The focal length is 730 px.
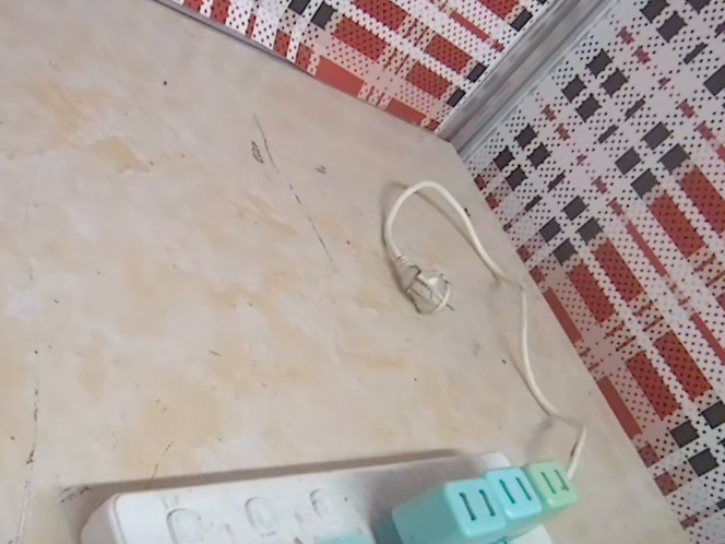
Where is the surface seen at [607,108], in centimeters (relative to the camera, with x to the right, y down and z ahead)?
(25.8, -15.9, 90.2)

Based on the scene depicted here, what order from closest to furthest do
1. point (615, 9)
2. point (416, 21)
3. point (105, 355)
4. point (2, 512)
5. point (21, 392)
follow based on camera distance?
point (2, 512) → point (21, 392) → point (105, 355) → point (416, 21) → point (615, 9)

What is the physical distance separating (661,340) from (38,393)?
68.5 cm

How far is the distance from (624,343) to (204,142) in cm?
52.2

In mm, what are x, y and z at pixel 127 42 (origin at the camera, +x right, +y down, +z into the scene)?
(-176, -156, 550)

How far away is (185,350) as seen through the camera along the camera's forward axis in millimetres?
385

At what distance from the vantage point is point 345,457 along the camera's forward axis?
424mm

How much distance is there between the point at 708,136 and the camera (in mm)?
833

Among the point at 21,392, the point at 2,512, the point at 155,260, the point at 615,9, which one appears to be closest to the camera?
the point at 2,512

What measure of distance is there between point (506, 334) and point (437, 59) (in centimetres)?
35.6

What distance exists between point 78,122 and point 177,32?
7.86 inches

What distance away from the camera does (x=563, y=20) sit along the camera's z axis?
0.930 metres

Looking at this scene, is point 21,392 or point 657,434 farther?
point 657,434

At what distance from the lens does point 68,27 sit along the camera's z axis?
50.7cm

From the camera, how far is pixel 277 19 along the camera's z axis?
2.566ft

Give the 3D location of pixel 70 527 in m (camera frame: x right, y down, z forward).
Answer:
(-0.117, 0.095, 0.271)

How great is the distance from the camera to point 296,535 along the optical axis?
31.4 centimetres

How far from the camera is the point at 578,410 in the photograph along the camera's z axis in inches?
27.71

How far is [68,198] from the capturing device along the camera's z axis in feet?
1.296

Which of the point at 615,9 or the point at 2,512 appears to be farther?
the point at 615,9

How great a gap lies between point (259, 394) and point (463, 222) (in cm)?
40.3

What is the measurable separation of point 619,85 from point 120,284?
67.8 cm

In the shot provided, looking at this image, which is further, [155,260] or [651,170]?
[651,170]
